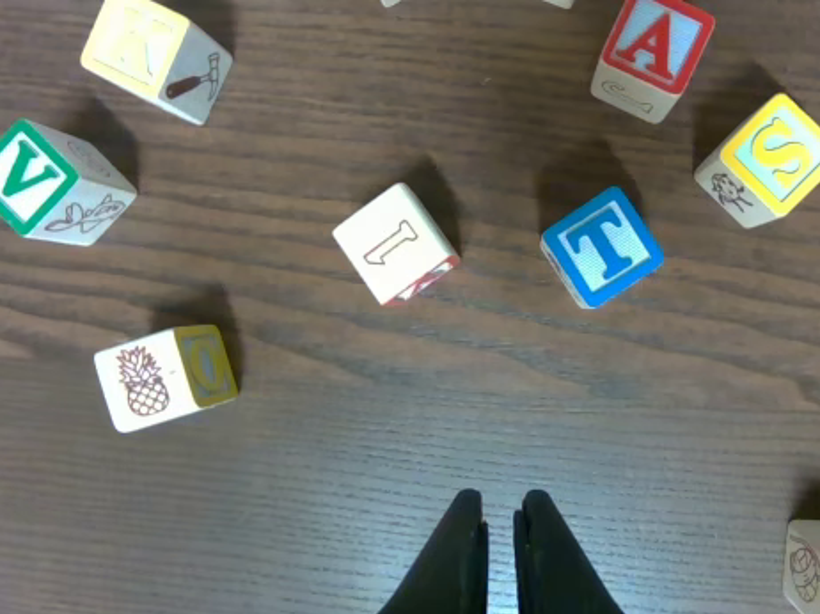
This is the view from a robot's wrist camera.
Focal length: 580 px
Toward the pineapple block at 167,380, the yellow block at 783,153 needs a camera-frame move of 21 centimetres left, 7 centimetres down and 1 centimetre forward.
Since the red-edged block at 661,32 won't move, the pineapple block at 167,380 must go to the right in the image to meet it.
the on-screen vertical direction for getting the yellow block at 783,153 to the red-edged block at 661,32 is up
